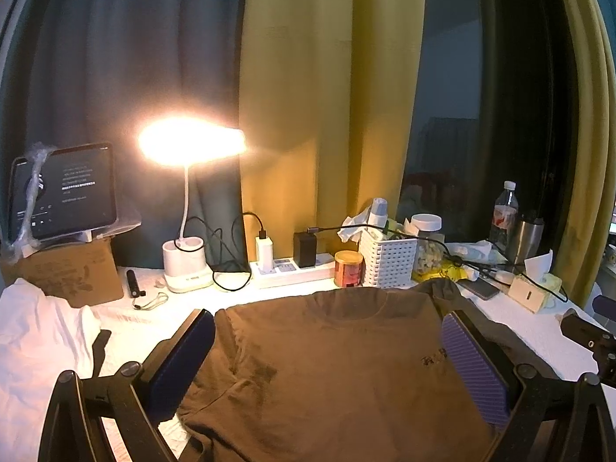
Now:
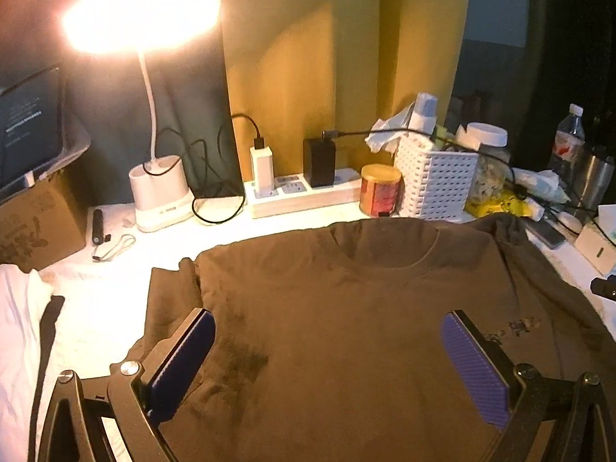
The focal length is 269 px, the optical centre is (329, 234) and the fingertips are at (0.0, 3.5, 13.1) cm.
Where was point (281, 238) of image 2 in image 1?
[282, 301]
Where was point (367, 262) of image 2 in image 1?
[339, 316]
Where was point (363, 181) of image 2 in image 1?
[336, 263]
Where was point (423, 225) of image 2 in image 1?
[378, 291]
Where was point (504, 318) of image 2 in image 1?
[437, 347]
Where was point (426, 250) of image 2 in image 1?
[380, 307]
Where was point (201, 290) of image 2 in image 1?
[233, 329]
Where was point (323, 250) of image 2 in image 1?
[310, 309]
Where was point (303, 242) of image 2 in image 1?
[296, 304]
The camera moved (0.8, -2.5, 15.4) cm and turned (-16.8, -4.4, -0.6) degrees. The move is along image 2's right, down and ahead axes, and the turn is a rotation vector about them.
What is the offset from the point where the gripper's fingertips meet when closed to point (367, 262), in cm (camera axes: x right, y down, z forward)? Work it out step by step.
Same point in image 1: (339, 316)
Lens distortion: too large to triangulate
Depth ≈ 29.4 cm
Right of the camera = (x - centre x) × depth / focal length = (367 - 329) × 29.4 / 269 = 4.2 cm
Down from the camera = (y - centre y) × depth / focal length = (262 - 234) × 29.4 / 269 = 3.1 cm
Offset = (right, down, depth) - fingertips = (4.2, 3.1, 29.4) - (0.0, 3.5, 13.1) = (4.2, -0.4, 16.3) cm
Between the fingers? no
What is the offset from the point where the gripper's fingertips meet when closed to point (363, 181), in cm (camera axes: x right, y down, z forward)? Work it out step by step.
Same point in image 1: (336, 263)
Lens distortion: small
With the camera's turn undone = (336, 263) rotated by (16.8, 4.4, 0.6) degrees = (357, 184)
Shift in x = 357 - 363 = -6 px, too small to triangulate
Depth ≈ 36.2 cm
Right of the camera ≈ 4.7 cm
Down from the camera ≈ -7.3 cm
Offset = (right, down, depth) - fingertips = (4.7, -7.3, 36.2) - (0.0, 3.5, 13.1) = (4.7, -10.8, 23.1) cm
Between the fingers? no
